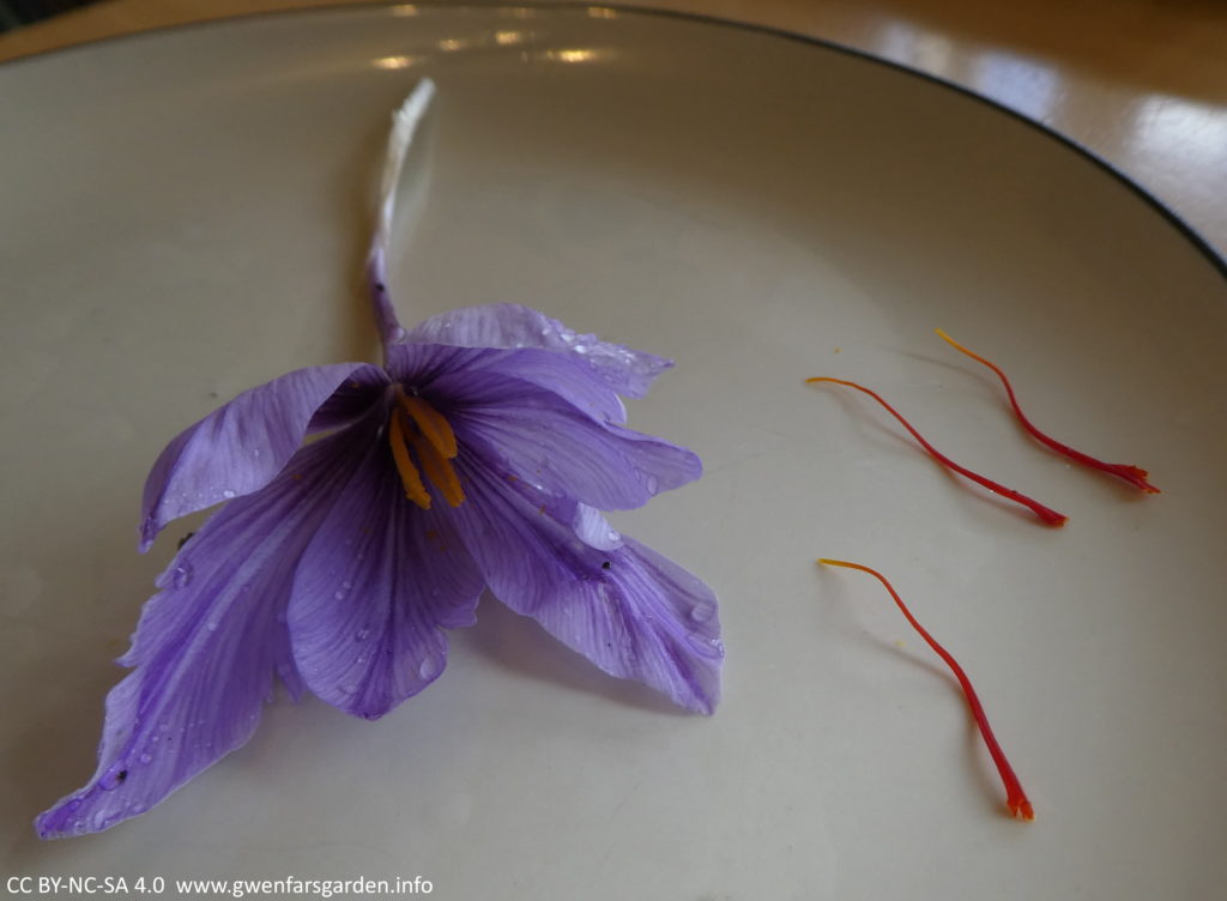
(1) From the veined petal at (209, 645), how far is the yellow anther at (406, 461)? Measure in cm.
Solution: 2.5 cm.
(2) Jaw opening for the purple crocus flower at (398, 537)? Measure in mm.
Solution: 76 mm.
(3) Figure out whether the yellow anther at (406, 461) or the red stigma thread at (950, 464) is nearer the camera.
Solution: The yellow anther.
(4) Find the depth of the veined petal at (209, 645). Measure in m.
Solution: 0.112 m.
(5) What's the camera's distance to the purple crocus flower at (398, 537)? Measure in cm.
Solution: 12.2 cm.
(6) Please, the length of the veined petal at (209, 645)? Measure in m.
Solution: 0.046 m.
